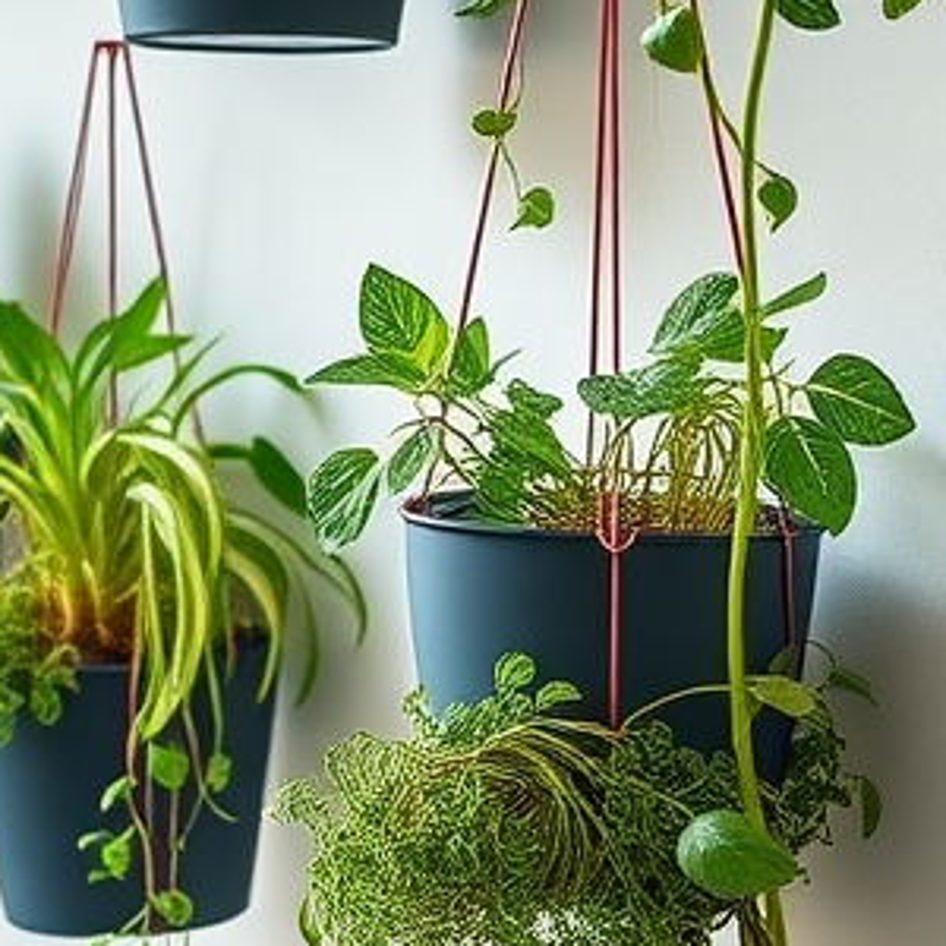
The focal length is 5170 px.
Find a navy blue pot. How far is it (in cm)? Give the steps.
Location: (578, 616)
Opposite edges: (411, 588), (805, 638)
Span in the image = √((805 − 411)² + (638 − 588)²) = 397 px
Physical span ≈ 17.7 cm
Distance from the camera = focal length × physical span ÷ span in the image = 5170 × 17.7 ÷ 397 = 230.5 cm
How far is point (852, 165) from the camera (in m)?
2.41
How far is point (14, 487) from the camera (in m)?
2.77
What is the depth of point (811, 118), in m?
2.43
